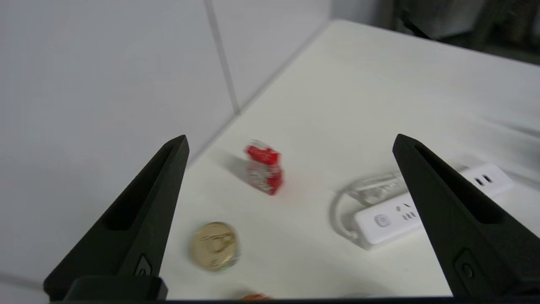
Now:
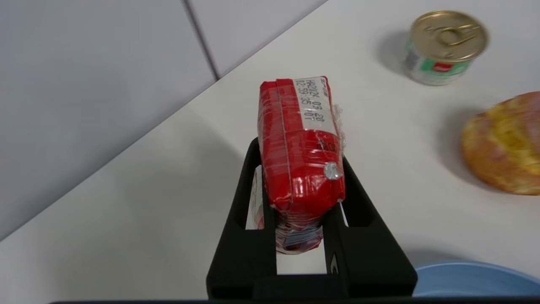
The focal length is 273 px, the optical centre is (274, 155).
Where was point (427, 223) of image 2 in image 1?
out of view
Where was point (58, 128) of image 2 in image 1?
out of view
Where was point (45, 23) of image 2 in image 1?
out of view
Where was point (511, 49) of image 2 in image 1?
[271, 227]
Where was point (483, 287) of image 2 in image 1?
out of view
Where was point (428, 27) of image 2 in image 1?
[200, 236]
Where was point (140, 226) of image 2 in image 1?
out of view
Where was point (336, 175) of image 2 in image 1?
moved
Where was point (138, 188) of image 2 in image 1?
out of view
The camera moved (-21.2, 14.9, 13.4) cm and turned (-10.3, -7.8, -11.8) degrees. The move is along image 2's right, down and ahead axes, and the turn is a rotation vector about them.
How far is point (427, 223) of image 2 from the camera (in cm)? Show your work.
In image 1: out of view, so can't triangulate
Estimated depth ≈ 21.5 cm
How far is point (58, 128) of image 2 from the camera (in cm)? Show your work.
In image 1: out of view, so can't triangulate
Estimated depth ≈ 22.8 cm
